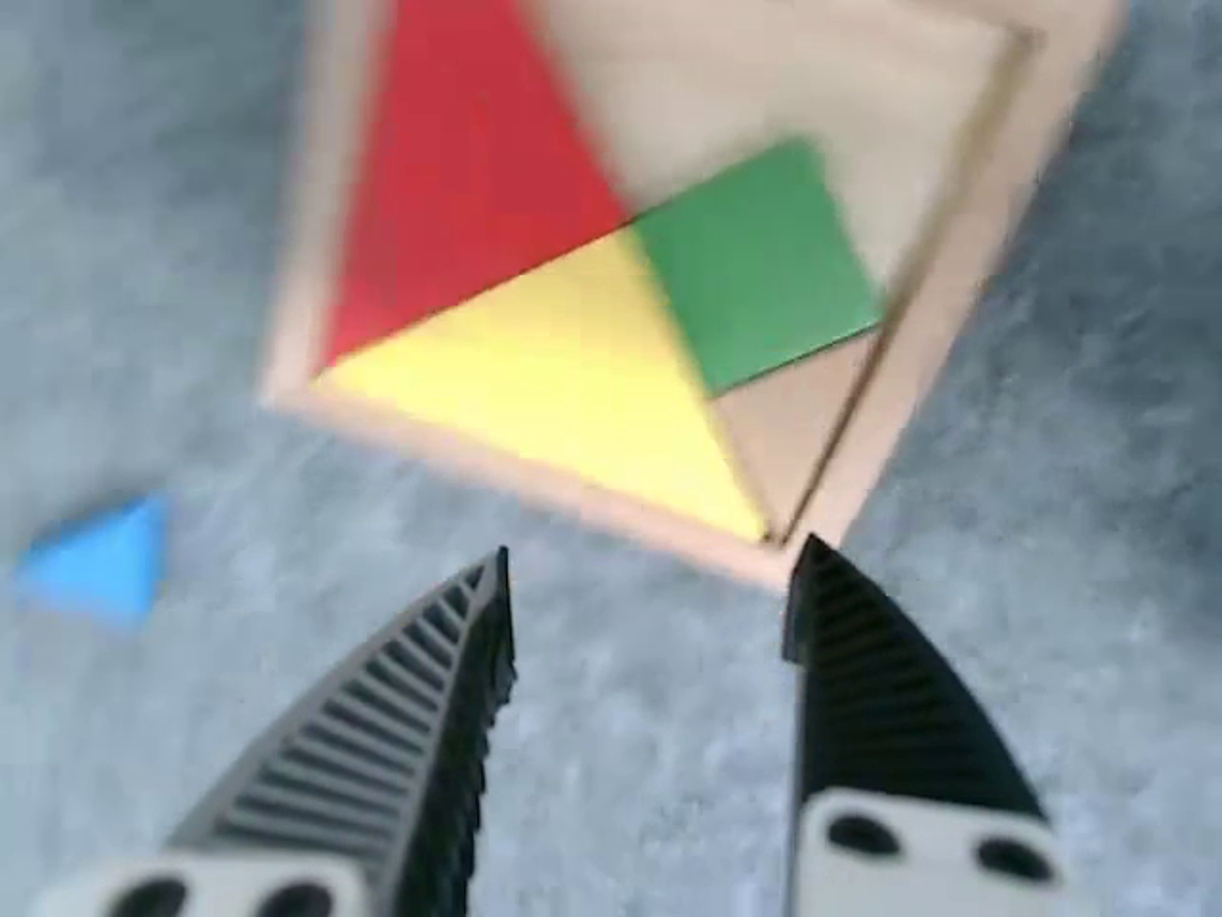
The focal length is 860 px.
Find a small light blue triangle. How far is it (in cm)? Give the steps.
Position in the image: (96, 558)
Opposite edges: (43, 534), (164, 568)
Apparent span = √((164 − 43)² + (568 − 534)²) = 126 px
Actual span ≈ 3.0 cm
Depth = focal length × actual span ÷ apparent span = 860 × 3.0 ÷ 126 = 20.5 cm
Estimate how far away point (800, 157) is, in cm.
14.9
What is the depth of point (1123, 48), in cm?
14.6
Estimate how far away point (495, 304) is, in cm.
16.0
